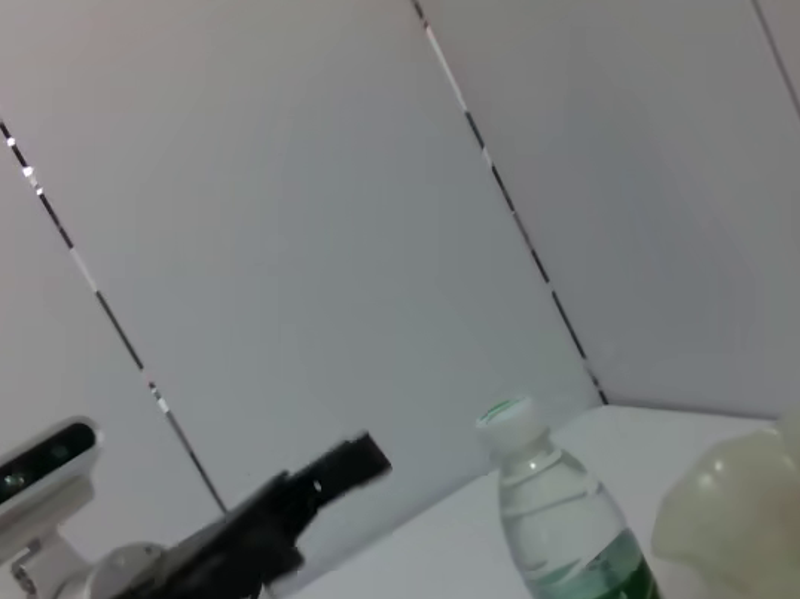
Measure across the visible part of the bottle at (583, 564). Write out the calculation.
Physical size ≈ 5.8 cm
Opposite edges: (530, 590), (636, 539)
Apparent size = √((636 - 530)² + (590 - 539)²) = 118 px
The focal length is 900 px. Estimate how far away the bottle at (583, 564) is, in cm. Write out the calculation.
Depth = focal length · physical size / apparent size = 900 · 5.8 / 118 = 44.2 cm
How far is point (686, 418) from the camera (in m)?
0.81
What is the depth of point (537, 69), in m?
0.75
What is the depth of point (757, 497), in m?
0.56
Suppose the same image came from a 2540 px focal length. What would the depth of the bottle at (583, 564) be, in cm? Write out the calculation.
Depth = focal length · physical size / apparent size = 2540 · 5.8 / 118 = 124.8 cm
